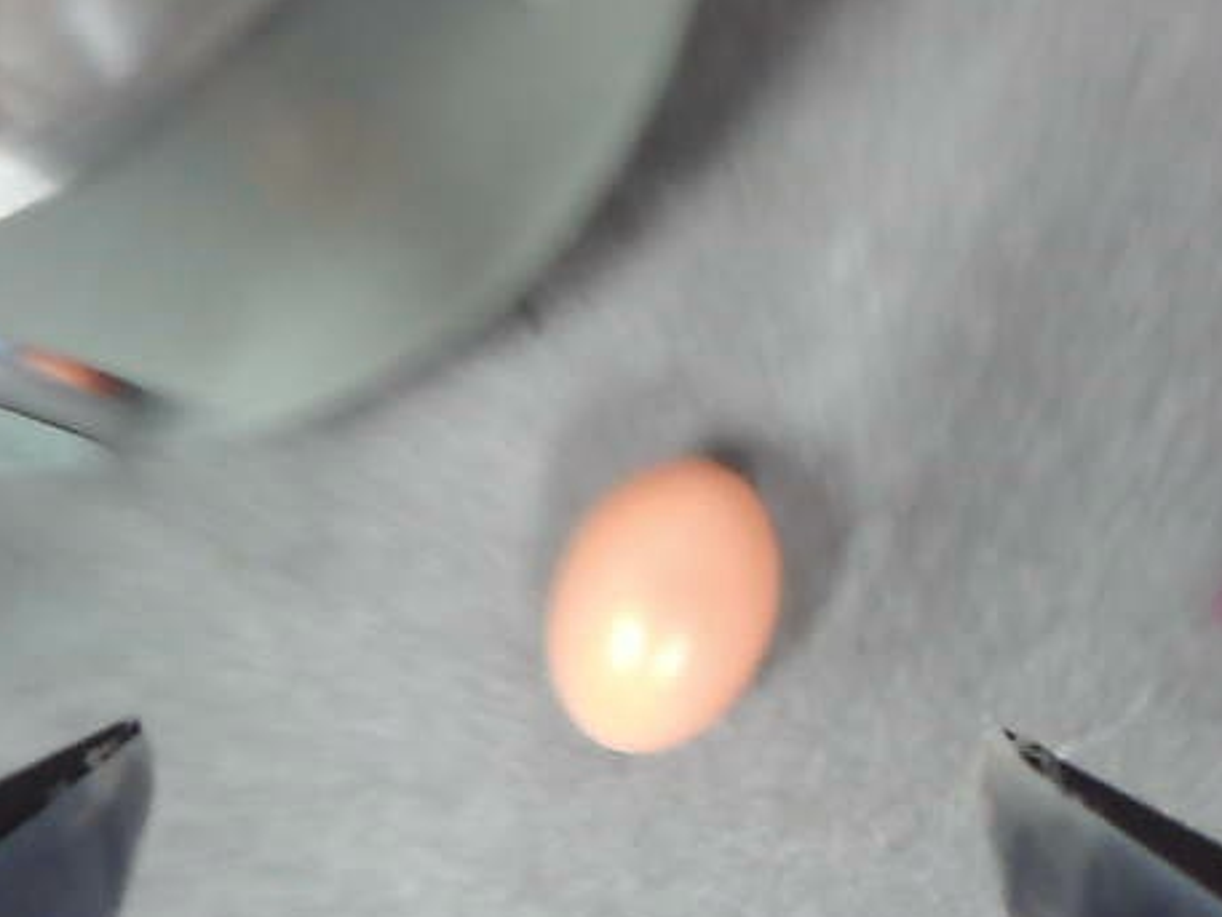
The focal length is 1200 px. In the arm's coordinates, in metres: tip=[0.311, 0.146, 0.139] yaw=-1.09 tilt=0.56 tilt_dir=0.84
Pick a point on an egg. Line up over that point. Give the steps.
Egg: pixel (664, 602)
Spot straight below the gripper: (700, 735)
Offset right in the image ~ -0.005 m
Offset up in the image ~ 0.025 m
Image right, in the arm's axes = (cos(yaw), sin(yaw)) = (cos(-1.09), sin(-1.09)) = (0.462, -0.887)
Image up, in the arm's axes = (-sin(yaw), cos(yaw)) = (0.887, 0.462)
Move = offset right * image right + offset up * image up = -0.005 * (0.462, -0.887) + 0.025 * (0.887, 0.462) = (0.020, 0.016) m
Goal = tip + move = (0.311, 0.146) + (0.020, 0.016) = (0.331, 0.162) m
Distance to move = sqrt(0.020**2 + 0.016**2) = 0.026 m
Lined up before moving (within 0.02 m)? 0.026 >= 0.02, so no
